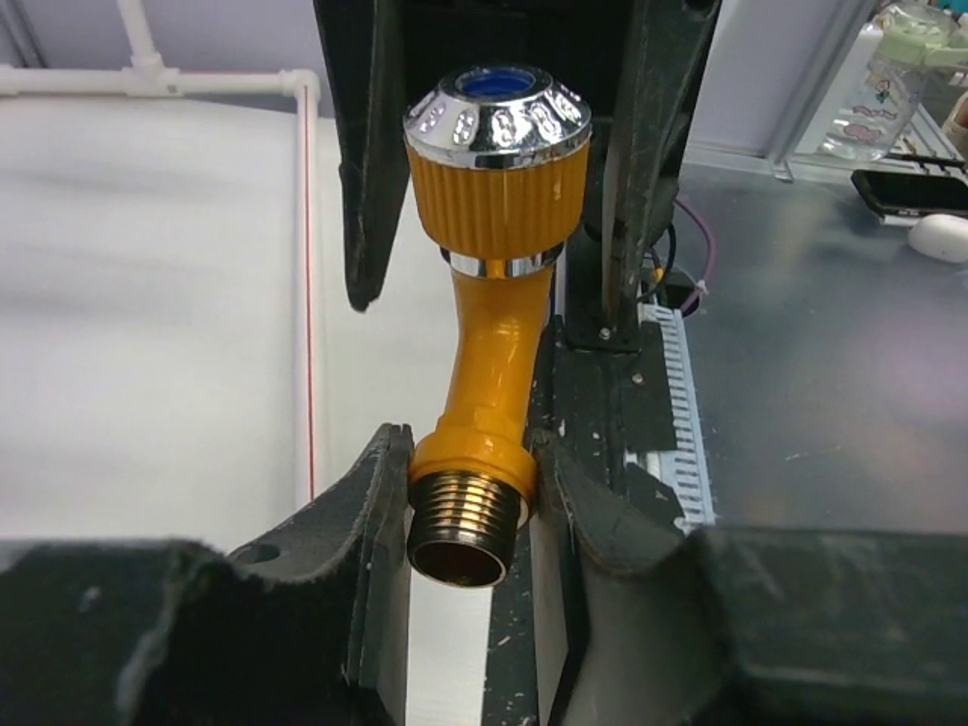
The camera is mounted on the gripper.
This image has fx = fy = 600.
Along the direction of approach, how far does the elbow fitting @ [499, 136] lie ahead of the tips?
20 mm
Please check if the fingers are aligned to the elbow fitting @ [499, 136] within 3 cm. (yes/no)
No
